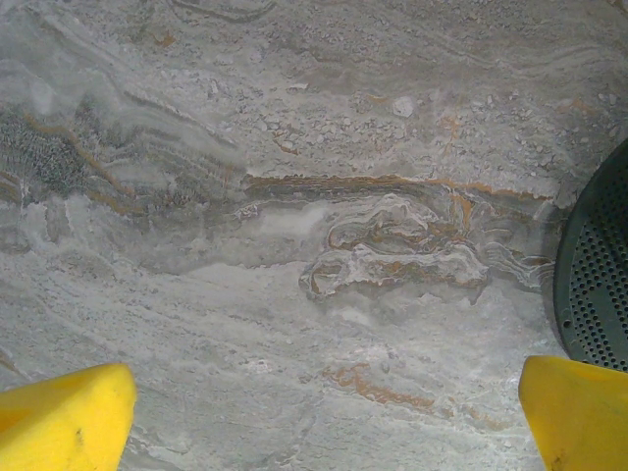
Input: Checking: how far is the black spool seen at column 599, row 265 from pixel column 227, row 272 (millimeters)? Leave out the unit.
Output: 208
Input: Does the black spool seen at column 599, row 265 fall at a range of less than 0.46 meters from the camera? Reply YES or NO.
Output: YES
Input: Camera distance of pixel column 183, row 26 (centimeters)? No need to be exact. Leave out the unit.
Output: 18
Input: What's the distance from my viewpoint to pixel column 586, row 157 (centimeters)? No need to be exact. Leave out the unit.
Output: 20
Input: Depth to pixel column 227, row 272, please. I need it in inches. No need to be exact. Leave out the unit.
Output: 8
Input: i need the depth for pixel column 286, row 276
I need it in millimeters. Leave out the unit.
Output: 212
